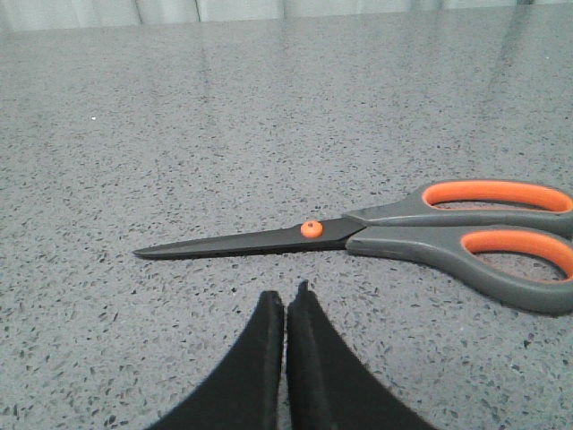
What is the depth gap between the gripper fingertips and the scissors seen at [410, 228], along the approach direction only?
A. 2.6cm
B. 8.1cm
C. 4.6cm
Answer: B
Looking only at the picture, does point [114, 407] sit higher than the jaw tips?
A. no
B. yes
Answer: A
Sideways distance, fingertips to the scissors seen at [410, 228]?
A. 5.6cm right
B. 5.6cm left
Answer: A
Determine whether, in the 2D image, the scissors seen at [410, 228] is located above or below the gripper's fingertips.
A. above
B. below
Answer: A
